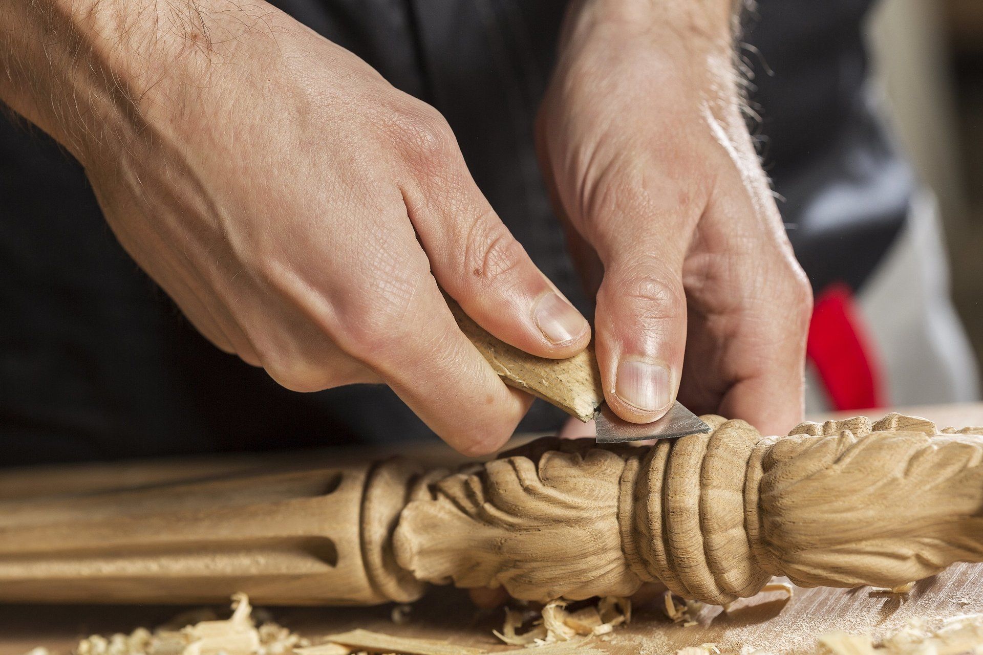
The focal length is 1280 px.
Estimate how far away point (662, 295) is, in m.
0.362
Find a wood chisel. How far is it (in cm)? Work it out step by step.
Position in the image: (572, 386)
Endpoints: (448, 305), (708, 431)
Span in the image = √((708 - 448)² + (431 - 305)²) = 289 px
Actual span ≈ 8.2 cm
Distance = focal length × actual span / span in the image = 1280 × 8.2 / 289 = 36.3 cm
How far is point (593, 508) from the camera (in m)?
0.359
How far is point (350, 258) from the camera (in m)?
0.340
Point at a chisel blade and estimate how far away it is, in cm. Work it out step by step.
Position in the image: (647, 430)
Endpoints: (597, 428), (708, 425)
Span in the image = √((708 - 597)² + (428 - 425)²) = 111 px
Actual span ≈ 3.1 cm
Distance = focal length × actual span / span in the image = 1280 × 3.1 / 111 = 35.7 cm
